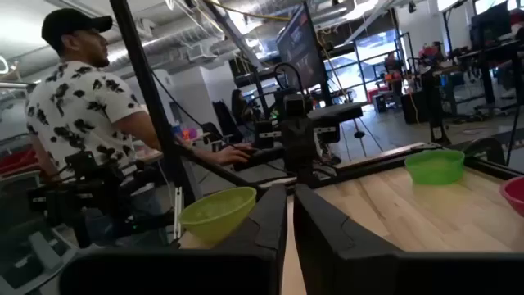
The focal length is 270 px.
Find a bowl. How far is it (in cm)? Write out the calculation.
Pixel: (202, 224)
Edges: (190, 231), (255, 193)
Size in pixels = √((255 - 190)² + (231 - 193)²) = 75 px
Actual size ≈ 15.7 cm
Depth = focal length · actual size / size in pixels = 270 · 15.7 / 75 = 56.5 cm
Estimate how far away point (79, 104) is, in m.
0.94
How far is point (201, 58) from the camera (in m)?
5.04
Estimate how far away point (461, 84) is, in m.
4.12
